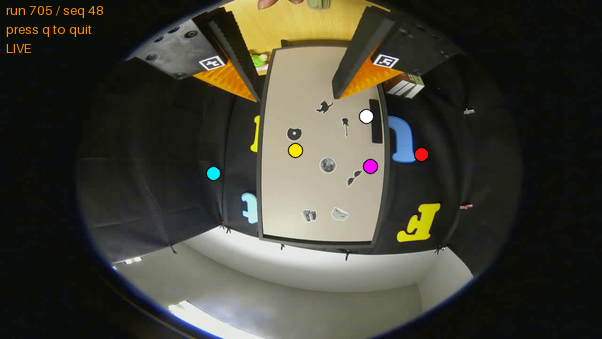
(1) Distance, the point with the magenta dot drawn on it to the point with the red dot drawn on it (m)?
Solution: 0.671 m
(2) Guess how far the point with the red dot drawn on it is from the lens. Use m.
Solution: 0.730 m
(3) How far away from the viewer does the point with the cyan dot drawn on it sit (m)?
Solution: 1.010 m
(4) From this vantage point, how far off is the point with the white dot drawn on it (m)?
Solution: 0.384 m
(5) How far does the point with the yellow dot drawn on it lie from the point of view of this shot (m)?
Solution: 0.430 m
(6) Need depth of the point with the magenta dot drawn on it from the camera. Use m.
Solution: 0.388 m
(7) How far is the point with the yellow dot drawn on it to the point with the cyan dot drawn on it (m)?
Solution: 0.847 m
